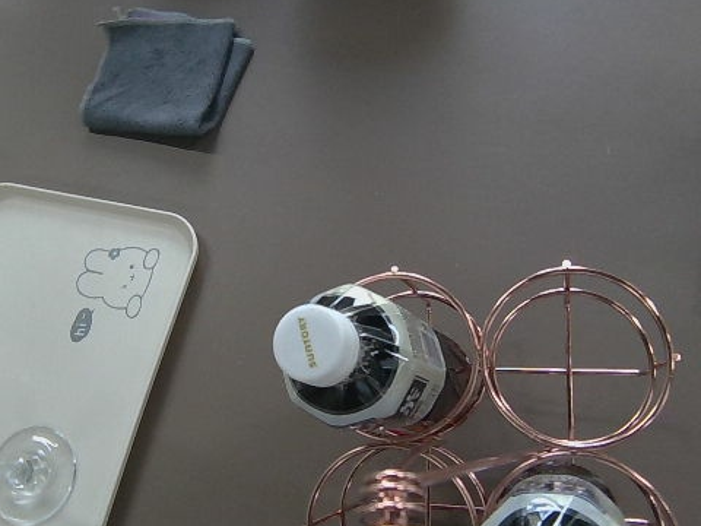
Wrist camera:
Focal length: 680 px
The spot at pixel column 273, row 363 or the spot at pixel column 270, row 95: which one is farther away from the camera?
the spot at pixel column 270, row 95
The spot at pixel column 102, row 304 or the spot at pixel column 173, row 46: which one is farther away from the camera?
the spot at pixel column 173, row 46
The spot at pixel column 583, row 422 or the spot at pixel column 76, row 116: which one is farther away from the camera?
the spot at pixel column 76, row 116
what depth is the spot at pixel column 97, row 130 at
0.608 m
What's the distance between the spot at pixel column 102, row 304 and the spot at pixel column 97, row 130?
0.169 m
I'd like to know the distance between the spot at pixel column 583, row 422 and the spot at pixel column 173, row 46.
0.474 m
